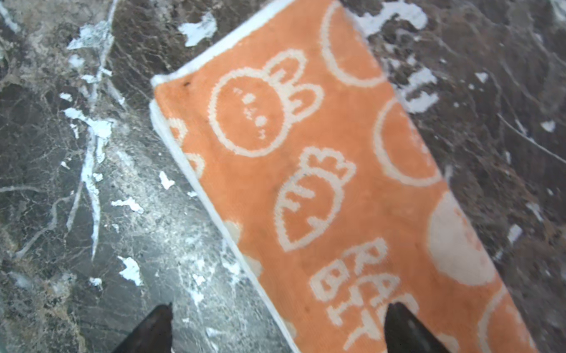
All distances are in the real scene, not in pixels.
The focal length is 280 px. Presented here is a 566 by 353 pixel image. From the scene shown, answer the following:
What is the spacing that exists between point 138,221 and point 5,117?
10.3 centimetres

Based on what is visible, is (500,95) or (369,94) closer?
(369,94)

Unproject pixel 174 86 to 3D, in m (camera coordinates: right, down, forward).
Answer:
(-0.061, -0.048, 0.154)

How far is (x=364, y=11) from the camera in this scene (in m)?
0.17

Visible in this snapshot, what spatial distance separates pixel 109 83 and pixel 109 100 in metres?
0.01

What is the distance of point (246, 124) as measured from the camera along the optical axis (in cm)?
16.2

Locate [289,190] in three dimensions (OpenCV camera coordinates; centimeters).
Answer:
(0.3, 0.7, 16.3)

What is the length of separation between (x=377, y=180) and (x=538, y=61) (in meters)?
0.13

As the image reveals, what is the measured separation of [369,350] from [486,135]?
14.4cm

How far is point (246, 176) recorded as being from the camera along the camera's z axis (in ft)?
0.52

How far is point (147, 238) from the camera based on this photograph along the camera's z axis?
0.18m

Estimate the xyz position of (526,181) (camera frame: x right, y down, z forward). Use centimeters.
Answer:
(15.6, 0.3, 18.3)

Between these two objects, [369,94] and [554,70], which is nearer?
[369,94]

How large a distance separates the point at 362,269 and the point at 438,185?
62mm

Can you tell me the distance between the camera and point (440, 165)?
181 mm

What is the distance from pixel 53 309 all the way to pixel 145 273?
0.06 meters

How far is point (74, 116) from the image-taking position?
0.559ft

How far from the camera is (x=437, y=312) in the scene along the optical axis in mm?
165

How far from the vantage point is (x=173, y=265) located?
177 millimetres

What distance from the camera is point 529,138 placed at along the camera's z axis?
182mm
